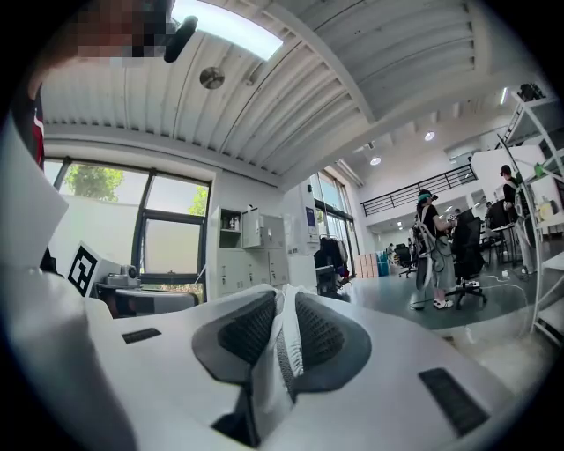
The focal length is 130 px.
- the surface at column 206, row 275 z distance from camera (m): 1.7
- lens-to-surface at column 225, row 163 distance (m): 2.0
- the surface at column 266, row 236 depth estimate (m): 1.7
